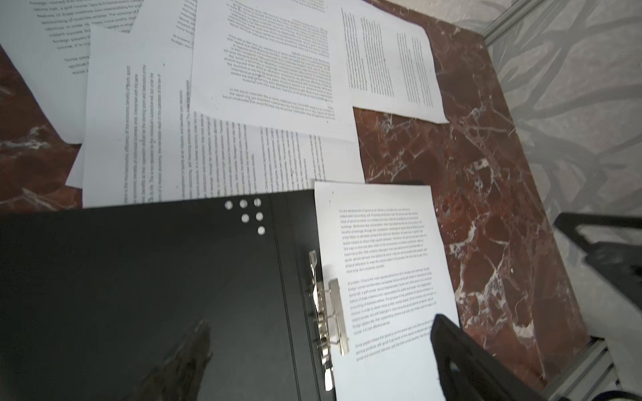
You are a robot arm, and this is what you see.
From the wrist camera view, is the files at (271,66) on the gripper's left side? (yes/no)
Yes
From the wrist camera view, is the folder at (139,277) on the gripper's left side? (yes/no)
Yes
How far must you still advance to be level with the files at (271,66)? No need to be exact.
28 centimeters
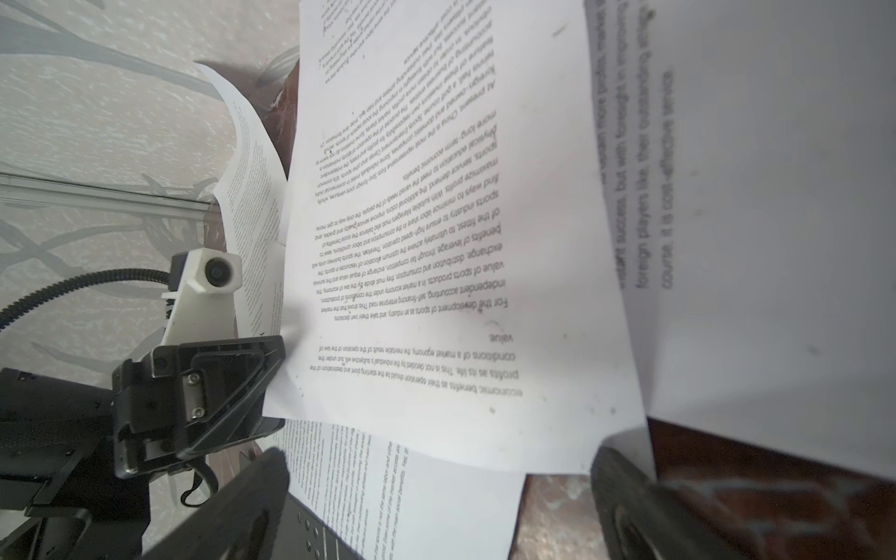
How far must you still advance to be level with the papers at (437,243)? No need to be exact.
7 centimeters
